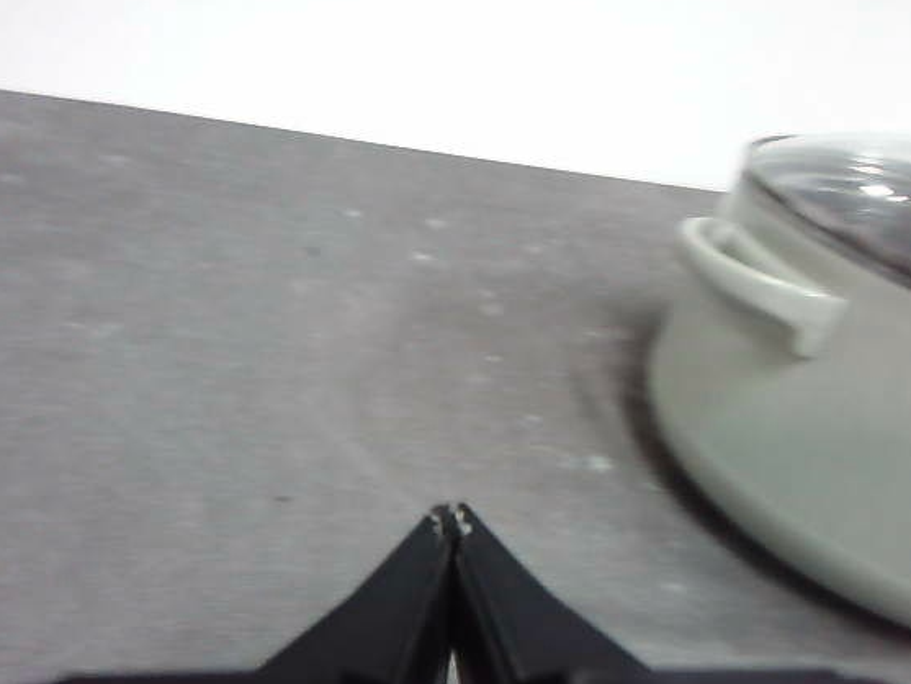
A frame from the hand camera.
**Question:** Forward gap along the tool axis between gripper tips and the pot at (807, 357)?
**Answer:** The pot at (807, 357) is 15.0 cm ahead.

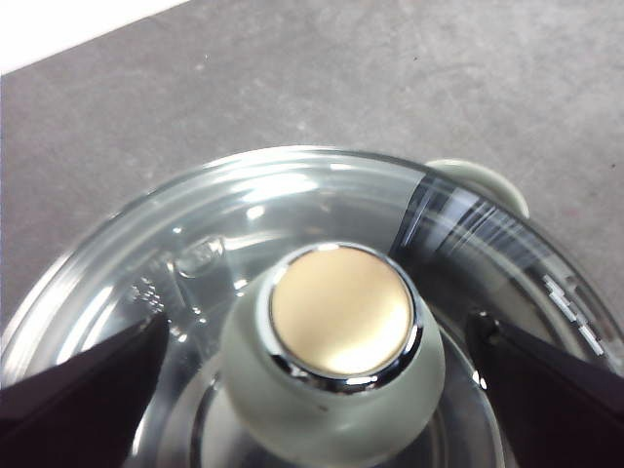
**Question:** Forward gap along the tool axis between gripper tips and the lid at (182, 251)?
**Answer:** The lid at (182, 251) is 8.6 cm ahead.

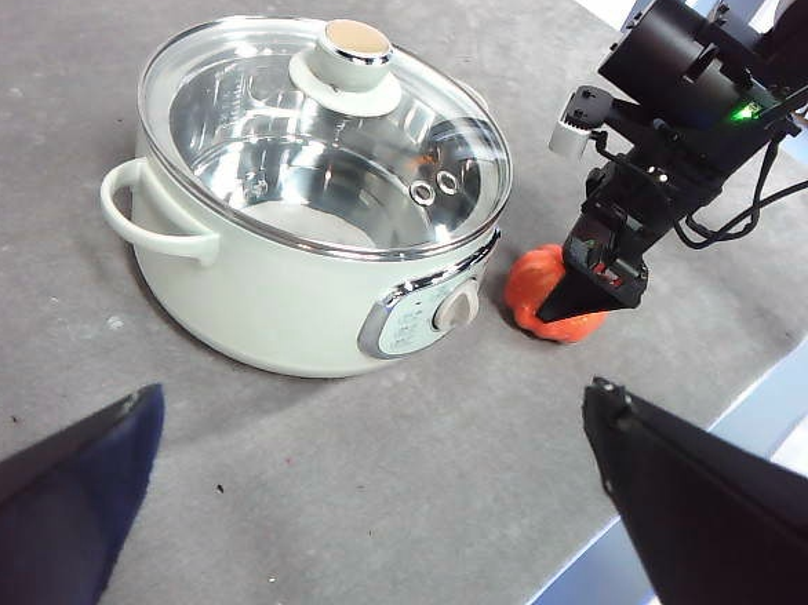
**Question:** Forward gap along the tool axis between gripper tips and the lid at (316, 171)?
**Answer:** The lid at (316, 171) is 38.5 cm ahead.

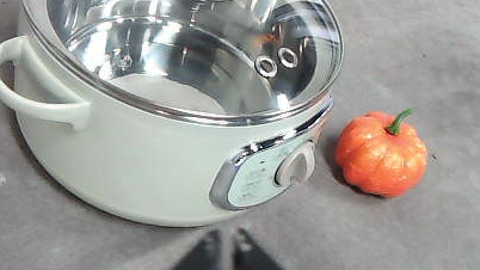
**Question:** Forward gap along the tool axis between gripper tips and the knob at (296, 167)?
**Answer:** The knob at (296, 167) is 25.1 cm ahead.

